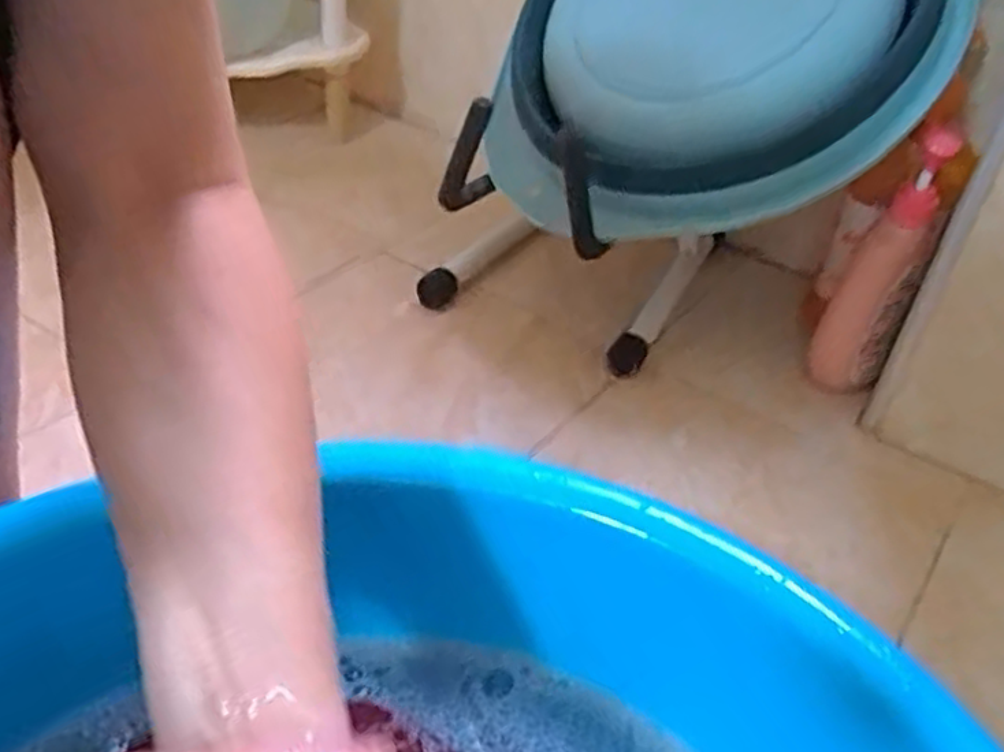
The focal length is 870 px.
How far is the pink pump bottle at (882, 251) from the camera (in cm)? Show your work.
Endpoints: (949, 127), (827, 391)
Real size ≈ 24.6 cm
Size in pixels = sqrt((949 - 827)^2 + (391 - 127)^2) = 291 px
Distance = focal length * real size / size in pixels = 870 * 24.6 / 291 = 73.5 cm
